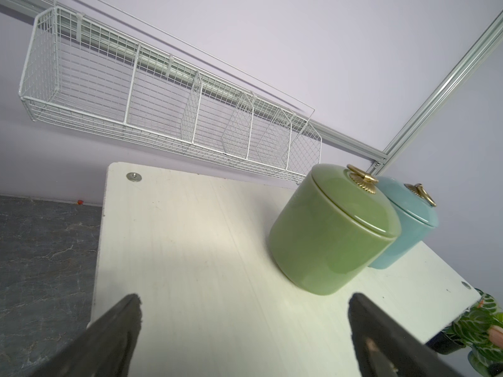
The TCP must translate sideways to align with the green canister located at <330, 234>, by 0.063 meters to the right.
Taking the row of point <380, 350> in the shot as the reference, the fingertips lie above it.
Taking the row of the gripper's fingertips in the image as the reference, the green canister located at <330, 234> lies above it.
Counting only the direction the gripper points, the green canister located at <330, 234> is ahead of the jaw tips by 0.055 meters.
